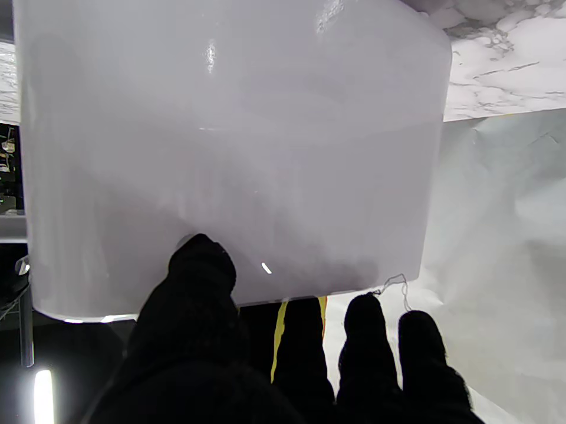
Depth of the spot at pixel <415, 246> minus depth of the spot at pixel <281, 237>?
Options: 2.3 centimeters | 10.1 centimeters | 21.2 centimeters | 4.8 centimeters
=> 4.8 centimeters
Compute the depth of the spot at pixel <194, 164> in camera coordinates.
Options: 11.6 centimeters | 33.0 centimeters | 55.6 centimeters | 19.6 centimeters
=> 11.6 centimeters
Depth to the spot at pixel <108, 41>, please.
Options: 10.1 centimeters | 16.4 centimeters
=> 10.1 centimeters
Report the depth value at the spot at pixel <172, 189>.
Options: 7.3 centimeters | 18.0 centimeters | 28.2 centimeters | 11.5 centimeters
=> 11.5 centimeters
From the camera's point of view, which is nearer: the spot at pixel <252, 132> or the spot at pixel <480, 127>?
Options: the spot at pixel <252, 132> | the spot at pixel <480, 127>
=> the spot at pixel <252, 132>
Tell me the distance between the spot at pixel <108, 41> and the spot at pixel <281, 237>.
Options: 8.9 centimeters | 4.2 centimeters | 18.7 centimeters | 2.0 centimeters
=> 8.9 centimeters
